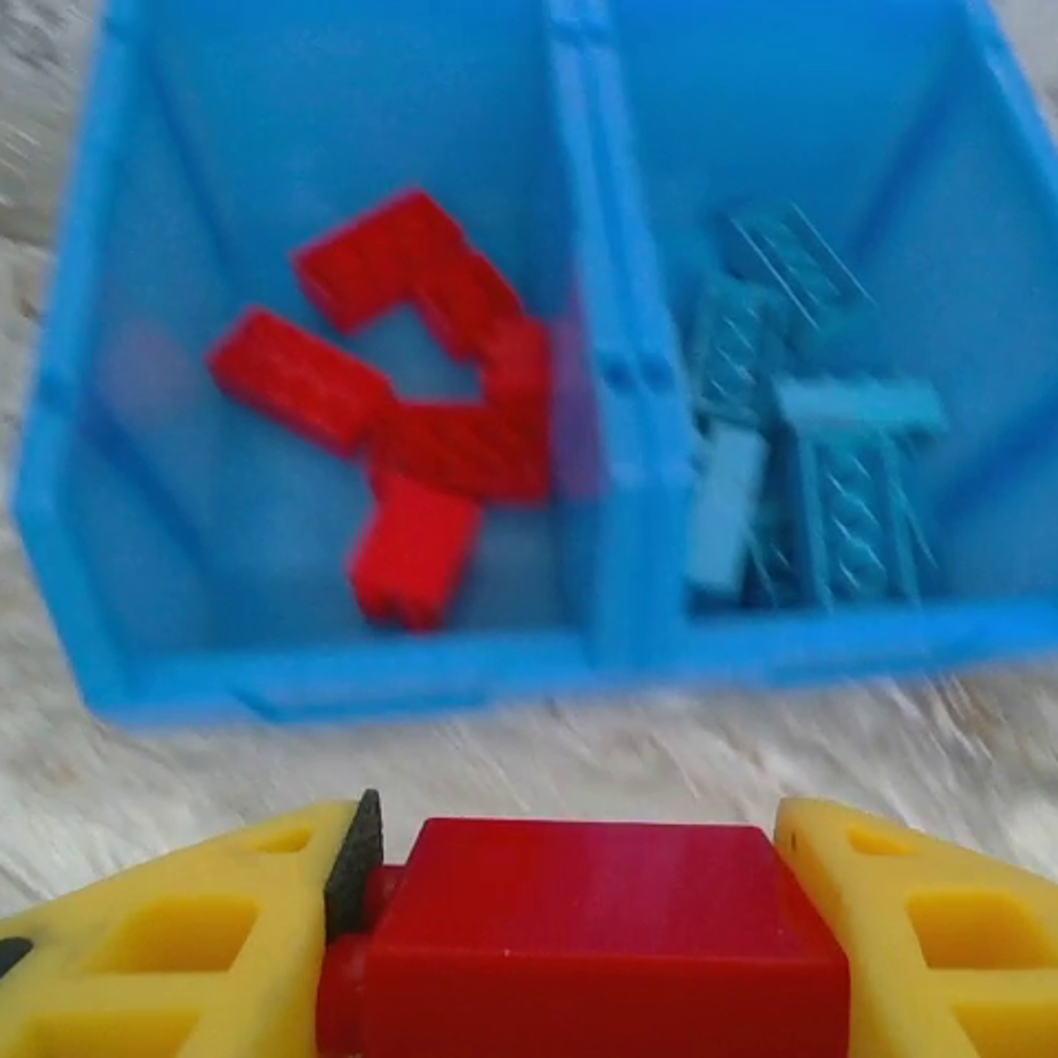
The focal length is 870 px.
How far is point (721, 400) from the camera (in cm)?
32.6
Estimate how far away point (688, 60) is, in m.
0.321
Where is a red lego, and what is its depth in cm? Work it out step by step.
Pixel: (270, 364)
Opposite edges: (222, 339), (378, 422)
Size in the image = sqrt((378 - 222)^2 + (422 - 339)^2) = 177 px
Real size: about 6.9 cm
Depth = focal length * real size / size in the image = 870 * 6.9 / 177 = 33.9 cm
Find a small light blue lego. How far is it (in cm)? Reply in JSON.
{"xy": [735, 452], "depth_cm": 30.9}
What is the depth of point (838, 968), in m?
0.069
